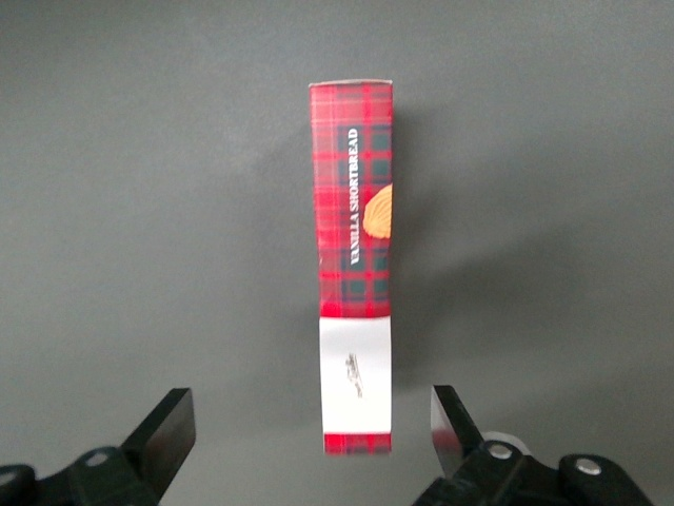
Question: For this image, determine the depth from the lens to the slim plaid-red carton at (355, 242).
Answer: The camera is 21.1 centimetres from the slim plaid-red carton at (355, 242).

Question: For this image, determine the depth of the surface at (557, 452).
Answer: The camera is 34.6 centimetres from the surface at (557, 452).

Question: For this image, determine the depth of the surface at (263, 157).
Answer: The camera is 30.4 centimetres from the surface at (263, 157).

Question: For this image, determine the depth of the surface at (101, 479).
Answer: The camera is 9.5 centimetres from the surface at (101, 479).

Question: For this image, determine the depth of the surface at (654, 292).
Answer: The camera is 31.0 centimetres from the surface at (654, 292).

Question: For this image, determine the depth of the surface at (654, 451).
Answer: The camera is 34.0 centimetres from the surface at (654, 451).

